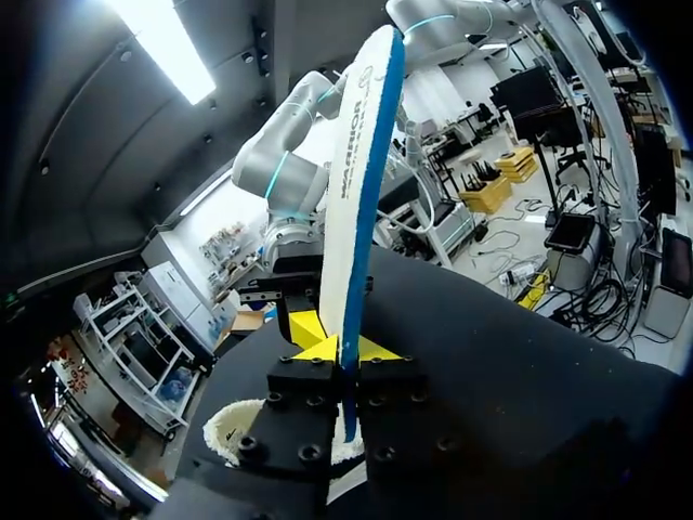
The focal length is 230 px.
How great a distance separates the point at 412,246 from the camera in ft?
6.588

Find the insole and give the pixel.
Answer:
(357, 184)

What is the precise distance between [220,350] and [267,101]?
14.612 feet

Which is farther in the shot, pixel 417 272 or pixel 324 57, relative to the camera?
pixel 324 57

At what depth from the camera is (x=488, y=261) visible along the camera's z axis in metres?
1.387

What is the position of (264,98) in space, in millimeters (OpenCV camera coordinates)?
(-1626, -3034, 3470)

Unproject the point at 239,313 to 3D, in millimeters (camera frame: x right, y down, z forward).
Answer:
(-795, 433, 1505)

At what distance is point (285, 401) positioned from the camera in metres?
0.065

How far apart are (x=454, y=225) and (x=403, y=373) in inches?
71.21

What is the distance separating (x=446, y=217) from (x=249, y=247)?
4.144 meters

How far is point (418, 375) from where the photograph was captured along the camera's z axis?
7.2cm

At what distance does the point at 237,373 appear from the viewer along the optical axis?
0.473 meters

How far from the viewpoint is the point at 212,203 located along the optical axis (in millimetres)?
4253

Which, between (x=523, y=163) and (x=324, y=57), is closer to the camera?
(x=523, y=163)

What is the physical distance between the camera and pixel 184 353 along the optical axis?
2.618 metres

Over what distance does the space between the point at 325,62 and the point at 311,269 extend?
16.168 feet

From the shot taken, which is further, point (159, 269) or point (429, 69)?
point (429, 69)

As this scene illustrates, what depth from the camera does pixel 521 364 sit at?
0.468 ft
